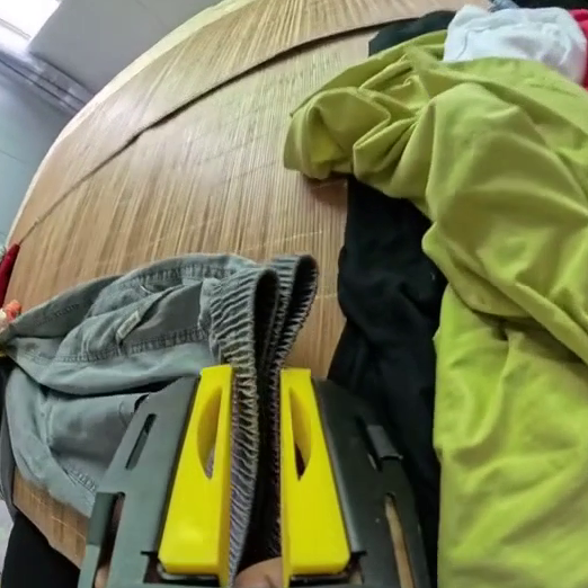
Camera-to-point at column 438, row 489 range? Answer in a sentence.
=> The distance between the lens and the point at column 438, row 489 is 12.1 cm.
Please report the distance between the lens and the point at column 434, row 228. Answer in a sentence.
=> The camera sees the point at column 434, row 228 at a depth of 17.0 cm.
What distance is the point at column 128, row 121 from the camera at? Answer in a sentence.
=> The camera sees the point at column 128, row 121 at a depth of 69.0 cm.
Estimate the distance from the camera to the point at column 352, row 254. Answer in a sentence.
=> The z-distance from the camera to the point at column 352, row 254 is 23.5 cm.
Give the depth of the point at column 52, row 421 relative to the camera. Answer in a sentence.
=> The depth of the point at column 52, row 421 is 28.7 cm.
